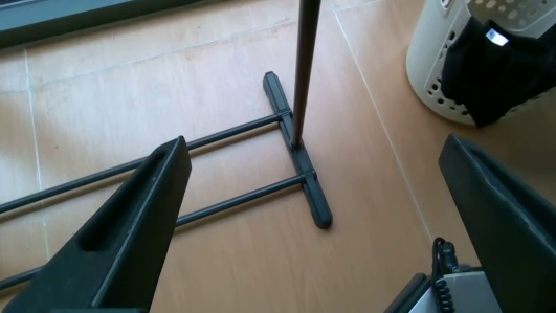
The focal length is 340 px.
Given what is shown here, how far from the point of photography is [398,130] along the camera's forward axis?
0.852m

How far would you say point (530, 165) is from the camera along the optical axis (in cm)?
81.2

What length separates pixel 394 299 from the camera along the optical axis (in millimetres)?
721

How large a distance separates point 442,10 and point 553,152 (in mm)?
492

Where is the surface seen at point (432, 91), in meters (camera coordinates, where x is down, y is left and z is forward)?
(-0.156, -0.373, 0.806)

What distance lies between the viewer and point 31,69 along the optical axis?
36.44 inches

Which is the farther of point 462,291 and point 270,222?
point 270,222

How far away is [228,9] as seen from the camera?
976 mm

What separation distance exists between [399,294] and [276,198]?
0.340m

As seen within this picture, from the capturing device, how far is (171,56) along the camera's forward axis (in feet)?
3.053

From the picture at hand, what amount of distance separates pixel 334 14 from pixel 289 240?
642mm

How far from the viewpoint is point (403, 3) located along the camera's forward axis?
3.224 feet

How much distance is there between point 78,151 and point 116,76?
21.5 centimetres

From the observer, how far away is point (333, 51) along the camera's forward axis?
3.055 ft

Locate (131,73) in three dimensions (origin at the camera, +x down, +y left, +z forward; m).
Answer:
(-0.217, 0.383, 0.916)

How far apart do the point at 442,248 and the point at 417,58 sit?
1.555 feet

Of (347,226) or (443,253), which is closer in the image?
(443,253)

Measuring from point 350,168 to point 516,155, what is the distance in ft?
1.378

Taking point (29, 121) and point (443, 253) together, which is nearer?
point (443, 253)

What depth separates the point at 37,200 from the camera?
798 mm

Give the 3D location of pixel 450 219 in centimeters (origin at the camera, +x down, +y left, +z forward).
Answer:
(14.6, -40.2, 77.4)
